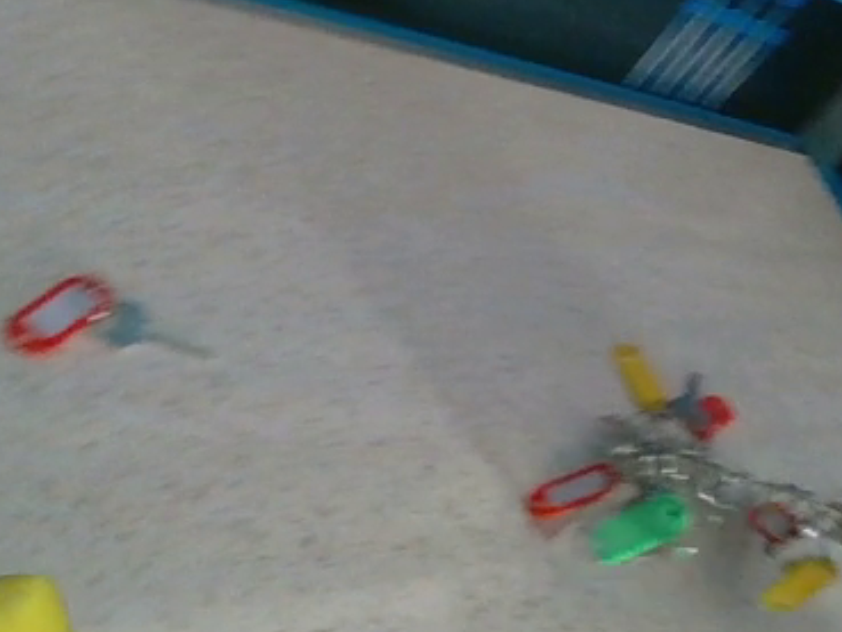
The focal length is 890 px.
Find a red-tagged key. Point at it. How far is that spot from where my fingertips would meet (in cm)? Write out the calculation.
Where the fingertips would meet: pixel (486, 626), depth ~ 9.3 cm
Red-tagged key: pixel (81, 300), depth ~ 38.3 cm
Forward = object depth - fingertip depth = 38.3 - 9.3 = 29.0 cm
Right of the fingertips ~ -17.1 cm
Down from the fingertips ~ -3.4 cm
Distance = sqrt(forward**2 + right**2 + down**2) = sqrt(29.0**2 + (-17.1)**2 + (-3.4)**2) = 33.8 cm
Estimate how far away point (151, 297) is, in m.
0.404
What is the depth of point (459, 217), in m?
0.558
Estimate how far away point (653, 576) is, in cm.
46.8
